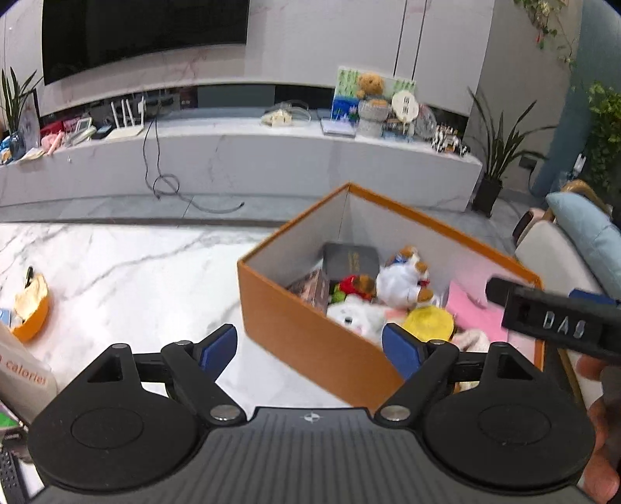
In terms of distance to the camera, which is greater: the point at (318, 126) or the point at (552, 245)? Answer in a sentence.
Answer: Checking the point at (318, 126) against the point at (552, 245), the farther from the camera turns out to be the point at (318, 126).
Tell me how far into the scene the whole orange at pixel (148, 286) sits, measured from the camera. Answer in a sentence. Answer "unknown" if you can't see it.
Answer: unknown
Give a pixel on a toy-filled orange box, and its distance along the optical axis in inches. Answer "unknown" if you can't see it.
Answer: (311, 341), 9.6in
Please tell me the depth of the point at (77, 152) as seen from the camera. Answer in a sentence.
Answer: The depth of the point at (77, 152) is 40.6in.
